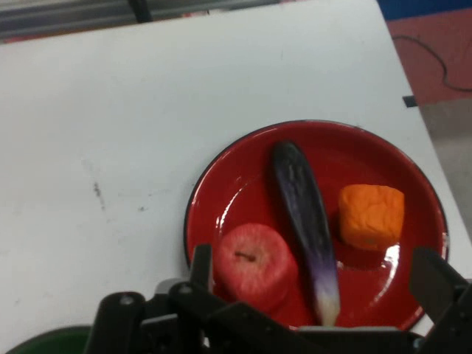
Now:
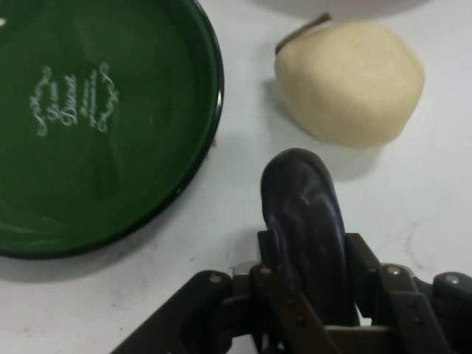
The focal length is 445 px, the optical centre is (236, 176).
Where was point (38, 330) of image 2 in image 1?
out of view
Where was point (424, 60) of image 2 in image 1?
out of view
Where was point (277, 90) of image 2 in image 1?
out of view
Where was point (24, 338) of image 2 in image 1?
out of view
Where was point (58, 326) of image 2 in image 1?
out of view
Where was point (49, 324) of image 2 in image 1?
out of view
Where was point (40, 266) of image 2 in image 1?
out of view
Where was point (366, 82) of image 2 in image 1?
out of view
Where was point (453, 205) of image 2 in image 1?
out of view
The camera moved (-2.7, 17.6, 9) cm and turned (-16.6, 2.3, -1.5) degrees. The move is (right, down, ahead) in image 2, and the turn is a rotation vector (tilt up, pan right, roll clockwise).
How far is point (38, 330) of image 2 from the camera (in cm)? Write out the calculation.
Same point in image 1: out of view, so can't triangulate
Depth by eye ≈ 27.5 cm
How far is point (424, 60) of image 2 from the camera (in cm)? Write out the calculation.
Same point in image 1: out of view, so can't triangulate
Depth by eye ≈ 31.0 cm
